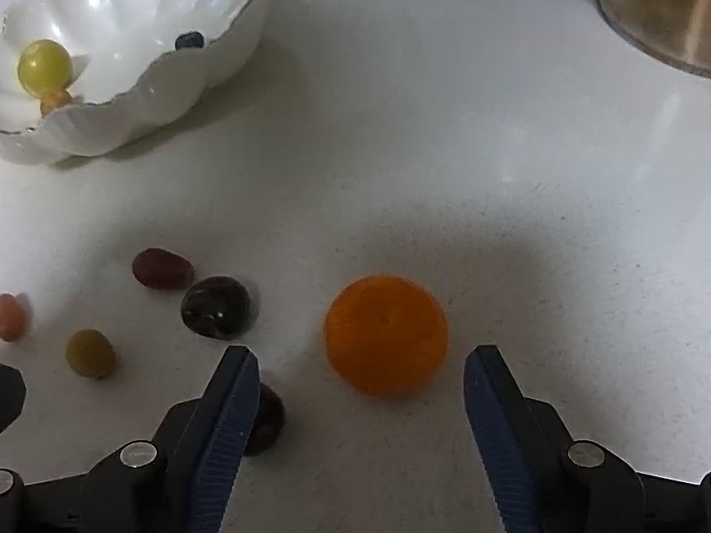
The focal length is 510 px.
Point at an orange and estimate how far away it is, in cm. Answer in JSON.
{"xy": [383, 332], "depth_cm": 16.7}
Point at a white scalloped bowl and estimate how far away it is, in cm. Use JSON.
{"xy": [118, 17], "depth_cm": 39.8}
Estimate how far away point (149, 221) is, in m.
0.256
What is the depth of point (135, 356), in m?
0.205
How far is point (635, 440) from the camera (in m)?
0.158
